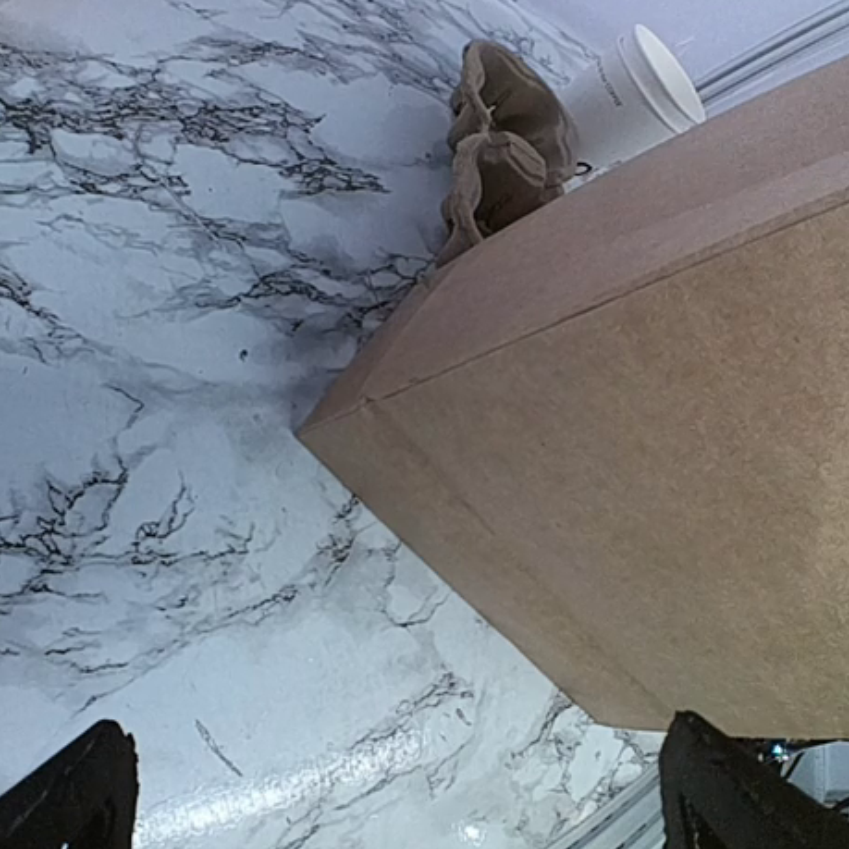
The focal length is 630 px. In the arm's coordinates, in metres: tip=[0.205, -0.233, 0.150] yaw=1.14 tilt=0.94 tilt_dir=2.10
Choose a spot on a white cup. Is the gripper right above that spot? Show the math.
White cup: at (635, 98)
Where the gripper would land: (154, 679)
Error right in the picture ~ 0.251 m
Error up in the picture ~ 0.355 m
Picture right, in the arm's axes = (cos(yaw), sin(yaw)) = (cos(1.14), sin(1.14)) = (0.418, 0.909)
Picture up, in the arm's axes = (-sin(yaw), cos(yaw)) = (-0.909, 0.418)
Move = error right * picture right + error up * picture up = 0.251 * (0.418, 0.909) + 0.355 * (-0.909, 0.418) = (-0.218, 0.377) m
Goal = tip + move = (0.205, -0.233) + (-0.218, 0.377) = (-0.013, 0.144) m
Length of the move = sqrt((-0.218)**2 + 0.377**2) = 0.435 m
Lined up (within 0.02 m)? 0.435 >= 0.02, so no
